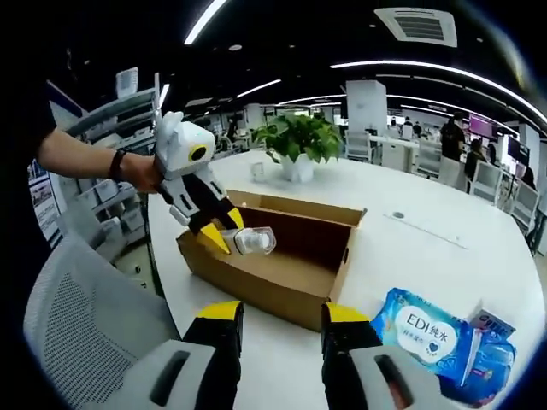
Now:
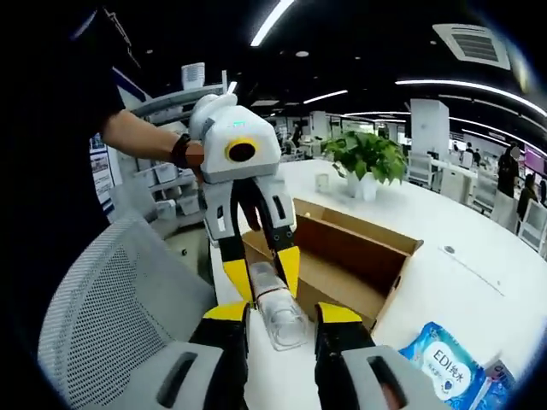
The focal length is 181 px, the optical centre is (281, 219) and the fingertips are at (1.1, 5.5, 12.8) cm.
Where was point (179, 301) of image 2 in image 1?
[135, 320]
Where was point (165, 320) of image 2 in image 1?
[126, 342]
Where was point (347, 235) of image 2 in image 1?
[286, 217]
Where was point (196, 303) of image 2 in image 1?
[152, 319]
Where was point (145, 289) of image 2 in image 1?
[99, 314]
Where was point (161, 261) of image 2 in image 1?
[111, 283]
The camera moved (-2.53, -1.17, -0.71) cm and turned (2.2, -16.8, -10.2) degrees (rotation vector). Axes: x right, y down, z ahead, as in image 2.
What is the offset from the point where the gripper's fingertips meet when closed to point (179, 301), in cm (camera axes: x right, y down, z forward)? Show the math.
Match in image 1: (135, 320)
Lens distortion: too large to triangulate
Depth by eye ≈ 24.0 cm
Right of the camera ≈ -16.7 cm
Down from the camera ≈ 13.5 cm
Offset = (right, down, depth) - fingertips = (-16.7, 13.5, 24.0) - (1.1, 5.5, 12.8) = (-17.8, 8.0, 11.2) cm
If I closed now, would that point be between the fingertips? no
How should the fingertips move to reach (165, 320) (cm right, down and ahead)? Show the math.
Match in image 1: (126, 342)
Lens distortion: too large to triangulate
Depth by eye ≈ 18.9 cm
Right of the camera ≈ -16.6 cm
Down from the camera ≈ 14.5 cm
Offset = (right, down, depth) - fingertips = (-16.6, 14.5, 18.9) - (1.1, 5.5, 12.8) = (-17.7, 9.0, 6.1) cm
If I closed now, would that point be between the fingertips? no
